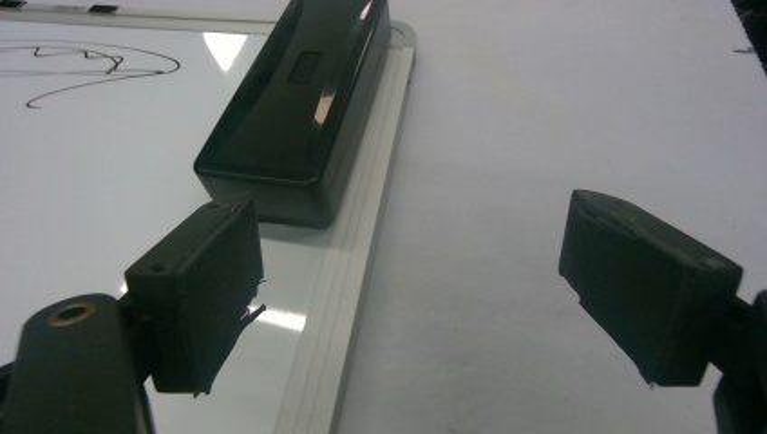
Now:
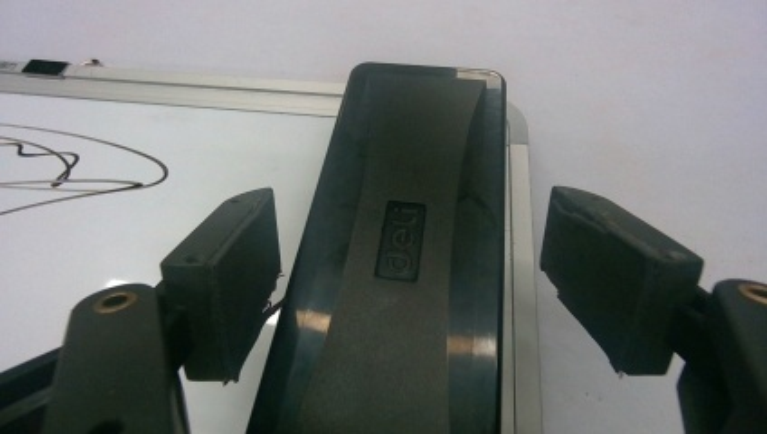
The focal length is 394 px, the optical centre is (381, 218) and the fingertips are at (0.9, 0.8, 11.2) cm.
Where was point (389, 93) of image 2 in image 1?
[313, 2]
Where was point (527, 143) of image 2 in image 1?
[414, 47]
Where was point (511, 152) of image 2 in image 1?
[402, 53]
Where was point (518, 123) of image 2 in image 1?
[409, 34]
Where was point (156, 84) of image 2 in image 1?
[175, 18]
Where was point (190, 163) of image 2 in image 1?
[194, 61]
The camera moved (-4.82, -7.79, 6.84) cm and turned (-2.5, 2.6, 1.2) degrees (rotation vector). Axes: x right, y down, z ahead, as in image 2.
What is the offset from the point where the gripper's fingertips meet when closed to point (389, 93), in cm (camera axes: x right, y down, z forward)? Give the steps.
Same point in image 1: (313, 2)
Lens distortion: small
With the camera's turn undone = (313, 2) rotated by (2.5, -2.6, -1.2) degrees = (288, -21)
Parallax in y = -21 − 93 = -114 px
Pixels from centre = -21 − 218 = -239 px
Depth = (focal length × move down − pixels from centre × move ahead) ÷ parallax = (394 × (-7.79) − (-239) × 6.84) ÷ (-114) = (-3069.26 − (-1634.76)) ÷ (-114) = -1434.5 ÷ (-114) = 12.6 cm
Right of the camera = (x − centre x) × depth ÷ focal length = (389 − 381) × 12.6 ÷ 394 = 0.3 cm
Down from the camera = (y − centre y) × depth ÷ focal length = (93 − 218) × 12.6 ÷ 394 = -4.0 cm
From the fingertips = (right, down, depth) − fingertips = (0.3, -4.0, 12.6) − (0.9, 0.8, 11.2) = (-0.6, -4.8, 1.4) cm
Between the fingers? no
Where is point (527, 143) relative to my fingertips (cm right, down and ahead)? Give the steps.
Same point in image 1: (414, 47)
Lens distortion: small
With the camera's turn undone = (414, 47) rotated by (2.5, -2.6, -1.2) degrees = (393, 26)
Parallax in x = 393 − 527 = -134 px
Pixels from centre = 393 − 381 = 12 px
Depth = (focal length × move right − pixels from centre × move ahead) ÷ parallax = (394 × (-4.82) − 12 × 6.84) ÷ (-134) = (-1899.08 − 82.08) ÷ (-134) = -1981.16 ÷ (-134) = 14.8 cm
Right of the camera = (x − centre x) × depth ÷ focal length = (527 − 381) × 14.8 ÷ 394 = 5.5 cm
Down from the camera = (y − centre y) × depth ÷ focal length = (143 − 218) × 14.8 ÷ 394 = -2.8 cm
From the fingertips = (right, down, depth) − fingertips = (5.5, -2.8, 14.8) − (0.9, 0.8, 11.2) = (4.6, -3.6, 3.6) cm
Between the fingers? no
